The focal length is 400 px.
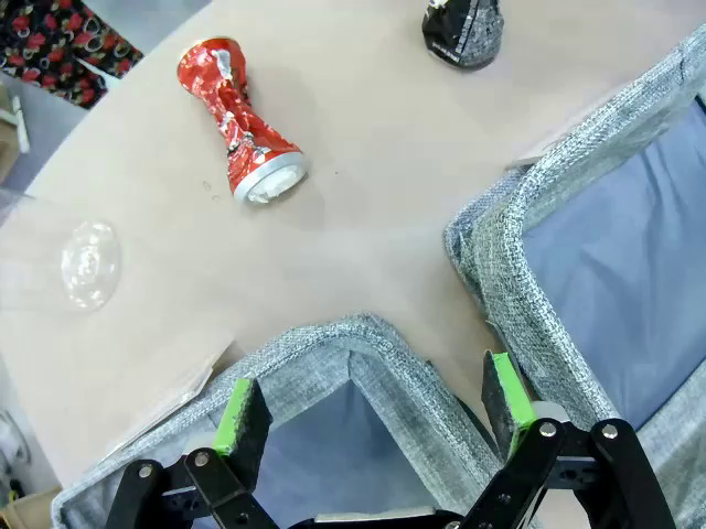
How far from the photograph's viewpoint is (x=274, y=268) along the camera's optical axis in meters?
0.262

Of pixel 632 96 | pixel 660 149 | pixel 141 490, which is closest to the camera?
pixel 141 490

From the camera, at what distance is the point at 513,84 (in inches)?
9.76

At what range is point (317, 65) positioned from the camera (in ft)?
0.891

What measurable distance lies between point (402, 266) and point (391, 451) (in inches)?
4.63

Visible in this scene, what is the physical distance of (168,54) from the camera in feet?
0.974

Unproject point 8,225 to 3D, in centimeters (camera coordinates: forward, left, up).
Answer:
(31.5, 37.3, 4.9)

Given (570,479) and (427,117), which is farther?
(427,117)

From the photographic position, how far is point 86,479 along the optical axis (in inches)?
7.28

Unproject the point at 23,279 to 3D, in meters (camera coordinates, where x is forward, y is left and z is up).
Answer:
(0.302, 0.328, -0.009)

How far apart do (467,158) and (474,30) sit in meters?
0.085

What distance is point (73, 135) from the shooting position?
30.8 centimetres

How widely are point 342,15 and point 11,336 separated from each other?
0.438 meters

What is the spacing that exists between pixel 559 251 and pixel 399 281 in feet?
0.339

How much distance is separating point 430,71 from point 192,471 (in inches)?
10.83

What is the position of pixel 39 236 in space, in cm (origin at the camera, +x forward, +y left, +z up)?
(30.3, 30.4, 3.3)

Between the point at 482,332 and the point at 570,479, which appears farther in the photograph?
the point at 482,332

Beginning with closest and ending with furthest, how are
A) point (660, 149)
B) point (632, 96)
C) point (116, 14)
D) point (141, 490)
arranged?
point (141, 490) → point (632, 96) → point (660, 149) → point (116, 14)

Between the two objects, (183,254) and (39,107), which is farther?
(39,107)

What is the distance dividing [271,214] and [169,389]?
15.0cm

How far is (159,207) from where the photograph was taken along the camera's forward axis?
28.0cm

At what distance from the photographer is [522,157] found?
0.243 m

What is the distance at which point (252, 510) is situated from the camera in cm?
7.2
